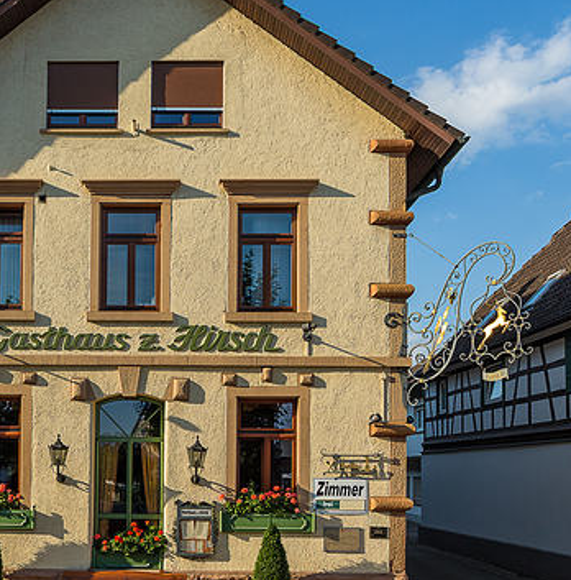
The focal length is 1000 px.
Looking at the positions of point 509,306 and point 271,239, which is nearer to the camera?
point 271,239

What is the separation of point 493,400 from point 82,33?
14964 millimetres

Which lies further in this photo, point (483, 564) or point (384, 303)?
point (483, 564)

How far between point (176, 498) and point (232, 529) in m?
0.99

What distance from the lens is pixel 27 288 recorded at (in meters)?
15.9

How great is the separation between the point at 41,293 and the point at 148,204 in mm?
2259

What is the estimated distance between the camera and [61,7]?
16.3 metres

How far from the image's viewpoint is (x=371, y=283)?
16.3m

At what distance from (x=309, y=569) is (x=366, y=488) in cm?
153

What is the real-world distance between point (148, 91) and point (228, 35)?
163 cm

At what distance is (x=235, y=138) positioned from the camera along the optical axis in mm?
16342

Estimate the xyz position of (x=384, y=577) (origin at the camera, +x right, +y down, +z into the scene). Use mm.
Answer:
(1501, 4422, 15867)

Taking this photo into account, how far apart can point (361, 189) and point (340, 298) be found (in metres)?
1.80

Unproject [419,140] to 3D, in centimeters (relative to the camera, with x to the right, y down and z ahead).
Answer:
(217, -246, 1663)

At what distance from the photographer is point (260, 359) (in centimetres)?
1596

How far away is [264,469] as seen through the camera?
1603cm

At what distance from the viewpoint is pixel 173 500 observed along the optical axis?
1571 centimetres

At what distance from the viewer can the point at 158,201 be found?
53.0ft

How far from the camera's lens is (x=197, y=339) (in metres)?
16.0

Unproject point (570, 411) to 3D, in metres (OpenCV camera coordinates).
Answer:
(5.81, 2.48, 21.51)
